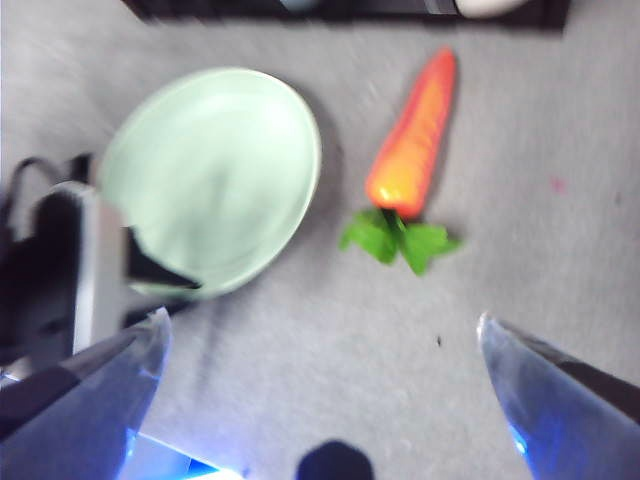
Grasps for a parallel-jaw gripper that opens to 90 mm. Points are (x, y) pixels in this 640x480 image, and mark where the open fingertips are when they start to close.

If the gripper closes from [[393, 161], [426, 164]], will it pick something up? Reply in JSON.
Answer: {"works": false, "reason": "too_narrow"}

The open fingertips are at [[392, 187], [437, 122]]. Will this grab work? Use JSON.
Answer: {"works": false, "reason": "too_narrow"}

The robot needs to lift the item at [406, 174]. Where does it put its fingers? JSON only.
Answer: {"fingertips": [[378, 143], [454, 166]]}

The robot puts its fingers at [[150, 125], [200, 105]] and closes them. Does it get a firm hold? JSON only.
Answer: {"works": false, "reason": "too_narrow"}

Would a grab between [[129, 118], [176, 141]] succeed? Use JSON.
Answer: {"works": true}

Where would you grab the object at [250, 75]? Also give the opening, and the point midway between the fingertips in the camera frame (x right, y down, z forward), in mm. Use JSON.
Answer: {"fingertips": [[246, 111], [270, 71]], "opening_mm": 41, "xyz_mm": [-60, -127, 390]}

